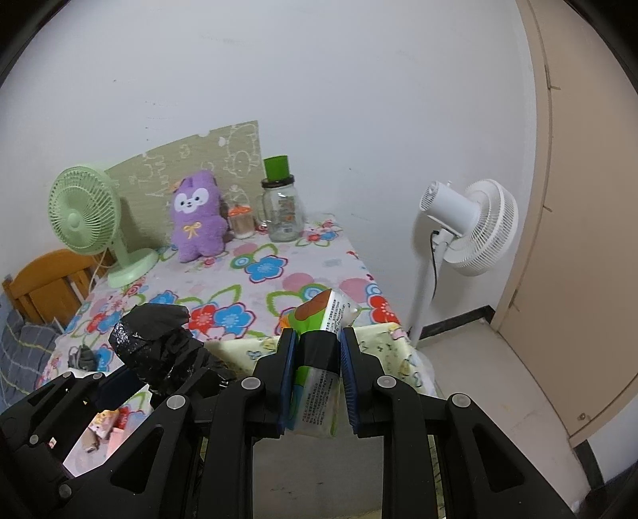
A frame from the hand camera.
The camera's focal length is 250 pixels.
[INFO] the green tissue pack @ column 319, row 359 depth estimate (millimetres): 101
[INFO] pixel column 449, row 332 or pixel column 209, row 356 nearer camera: pixel column 209, row 356
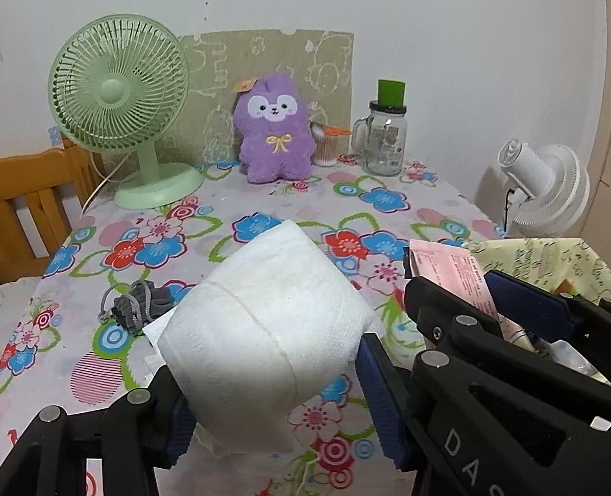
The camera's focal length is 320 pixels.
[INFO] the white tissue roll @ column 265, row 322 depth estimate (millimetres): 99
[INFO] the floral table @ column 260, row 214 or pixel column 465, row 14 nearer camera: floral table @ column 260, row 214
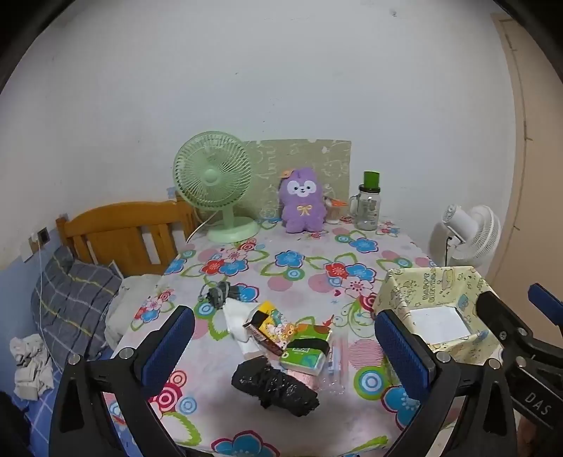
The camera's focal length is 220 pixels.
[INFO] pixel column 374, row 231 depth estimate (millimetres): 665
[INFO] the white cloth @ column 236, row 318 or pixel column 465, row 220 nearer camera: white cloth @ column 236, row 318
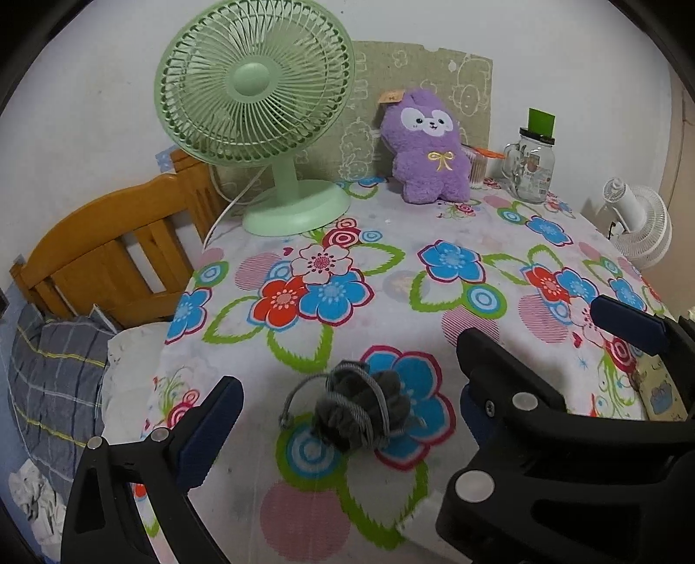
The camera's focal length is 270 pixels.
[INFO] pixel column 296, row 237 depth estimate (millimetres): 346
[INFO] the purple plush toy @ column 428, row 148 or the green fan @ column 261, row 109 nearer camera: green fan
